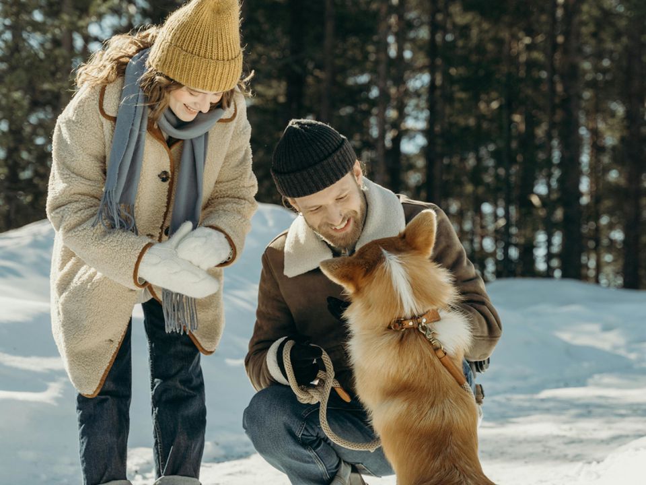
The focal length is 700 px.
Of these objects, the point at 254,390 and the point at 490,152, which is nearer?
the point at 254,390

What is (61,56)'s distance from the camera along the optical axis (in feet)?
43.0

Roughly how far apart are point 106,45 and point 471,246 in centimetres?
2279

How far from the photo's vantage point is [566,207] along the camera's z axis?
741 inches

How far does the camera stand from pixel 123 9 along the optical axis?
15.1 metres

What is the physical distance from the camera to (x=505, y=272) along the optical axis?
22016mm

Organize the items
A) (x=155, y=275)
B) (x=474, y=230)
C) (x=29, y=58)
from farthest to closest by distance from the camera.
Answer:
(x=474, y=230) → (x=29, y=58) → (x=155, y=275)

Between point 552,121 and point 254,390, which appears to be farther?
point 552,121

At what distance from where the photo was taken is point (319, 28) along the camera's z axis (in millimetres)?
19234

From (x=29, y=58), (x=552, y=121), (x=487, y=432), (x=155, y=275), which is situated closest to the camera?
(x=155, y=275)

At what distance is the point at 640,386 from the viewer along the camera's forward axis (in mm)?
6832

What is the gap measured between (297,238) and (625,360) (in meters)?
6.55

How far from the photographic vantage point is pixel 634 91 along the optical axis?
21.0m

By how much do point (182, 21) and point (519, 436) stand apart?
148 inches

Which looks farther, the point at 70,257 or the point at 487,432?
the point at 487,432

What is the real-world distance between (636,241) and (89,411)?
65.7 ft

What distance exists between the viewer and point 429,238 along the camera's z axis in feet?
9.21

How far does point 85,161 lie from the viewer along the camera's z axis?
9.31ft

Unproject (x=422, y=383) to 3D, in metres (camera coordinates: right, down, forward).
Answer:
(0.38, 0.53, 2.63)

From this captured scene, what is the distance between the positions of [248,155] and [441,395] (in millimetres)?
1491

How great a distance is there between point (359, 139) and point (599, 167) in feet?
41.2

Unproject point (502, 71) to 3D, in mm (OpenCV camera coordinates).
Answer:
(6282, -5999, 24484)

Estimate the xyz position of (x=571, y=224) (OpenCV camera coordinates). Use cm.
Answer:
(665, -48, 1869)
